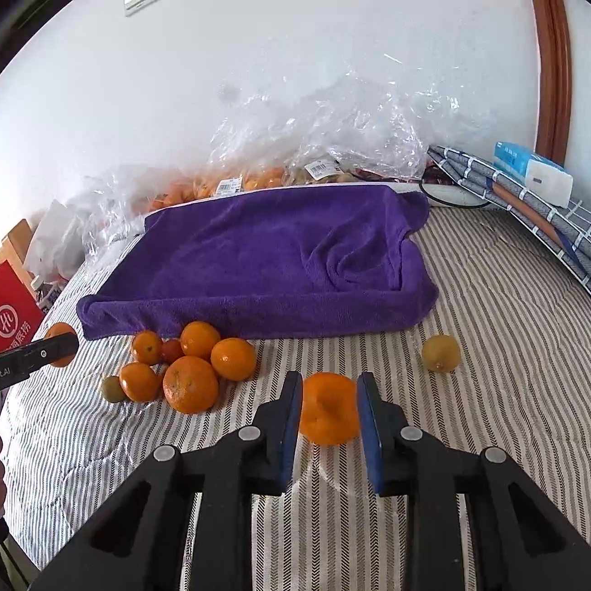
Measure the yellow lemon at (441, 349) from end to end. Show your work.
True size ~ 2.6 cm
Edges: (441, 333), (441, 373)
Size in the image = 373 - 333 = 40 px
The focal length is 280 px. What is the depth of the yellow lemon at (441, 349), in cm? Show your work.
Depth = focal length * true size / size in the image = 280 * 2.6 / 40 = 18.2 cm
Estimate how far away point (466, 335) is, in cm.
20.3
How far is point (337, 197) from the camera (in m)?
0.334
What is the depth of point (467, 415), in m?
0.159
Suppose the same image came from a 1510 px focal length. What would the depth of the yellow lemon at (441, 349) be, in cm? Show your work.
Depth = focal length * true size / size in the image = 1510 * 2.6 / 40 = 98.2 cm
